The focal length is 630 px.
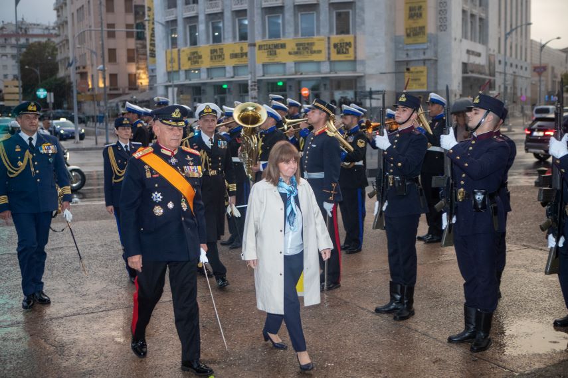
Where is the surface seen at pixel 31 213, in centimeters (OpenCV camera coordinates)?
(-276, 27, 693)

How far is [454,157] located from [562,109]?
1211 millimetres

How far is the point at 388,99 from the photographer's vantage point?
1863 inches

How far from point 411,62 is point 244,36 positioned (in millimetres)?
12998

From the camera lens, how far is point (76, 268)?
8539 mm

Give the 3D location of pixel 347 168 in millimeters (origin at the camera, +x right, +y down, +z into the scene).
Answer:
(931, -299, 9344)

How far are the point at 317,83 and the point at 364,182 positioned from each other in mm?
39057

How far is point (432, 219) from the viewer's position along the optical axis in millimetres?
9867

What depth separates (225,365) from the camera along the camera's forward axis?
5.20 meters

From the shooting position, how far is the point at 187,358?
16.5 ft

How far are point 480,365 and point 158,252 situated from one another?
8.99 feet

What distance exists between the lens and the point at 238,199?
412 inches

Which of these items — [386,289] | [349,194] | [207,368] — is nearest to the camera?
[207,368]

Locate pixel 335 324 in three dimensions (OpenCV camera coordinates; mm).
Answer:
(499, 1308, 6098)

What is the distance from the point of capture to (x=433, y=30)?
48.4 meters

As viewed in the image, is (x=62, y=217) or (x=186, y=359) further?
(x=62, y=217)

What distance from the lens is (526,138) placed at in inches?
952

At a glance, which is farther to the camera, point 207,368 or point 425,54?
point 425,54

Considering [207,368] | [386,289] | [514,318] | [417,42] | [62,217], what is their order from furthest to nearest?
1. [417,42]
2. [62,217]
3. [386,289]
4. [514,318]
5. [207,368]

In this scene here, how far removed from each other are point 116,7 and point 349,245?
254 feet

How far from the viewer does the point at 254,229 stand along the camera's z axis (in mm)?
5242

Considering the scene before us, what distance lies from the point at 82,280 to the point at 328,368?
408 centimetres

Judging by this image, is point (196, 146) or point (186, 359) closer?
point (186, 359)
